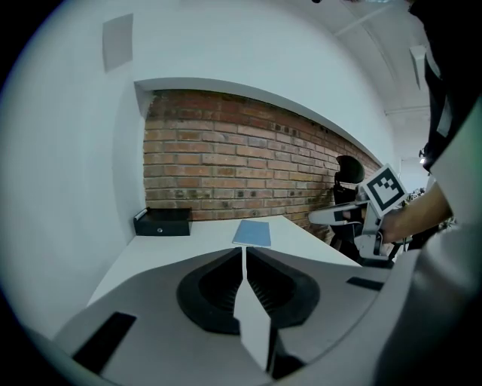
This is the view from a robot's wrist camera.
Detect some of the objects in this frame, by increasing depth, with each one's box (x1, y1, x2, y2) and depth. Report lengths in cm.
- black metal box: [133, 207, 192, 236]; 37.8 cm
- blue folder: [233, 220, 271, 247]; 50.8 cm

